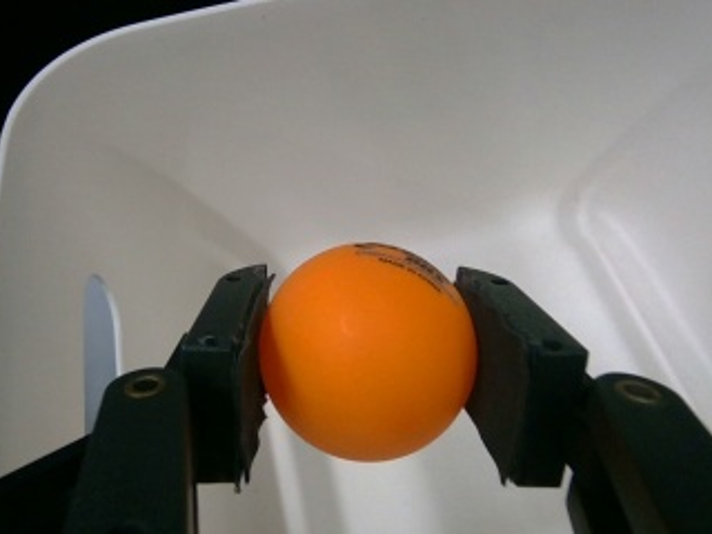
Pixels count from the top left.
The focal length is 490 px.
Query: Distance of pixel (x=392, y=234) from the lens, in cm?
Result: 25.5
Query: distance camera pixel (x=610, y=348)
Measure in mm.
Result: 246
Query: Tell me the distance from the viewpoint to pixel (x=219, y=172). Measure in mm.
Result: 183
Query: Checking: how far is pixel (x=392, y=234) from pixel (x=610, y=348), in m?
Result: 0.119
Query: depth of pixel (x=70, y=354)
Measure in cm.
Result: 11.3
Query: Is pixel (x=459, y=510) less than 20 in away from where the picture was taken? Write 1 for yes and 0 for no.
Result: 1
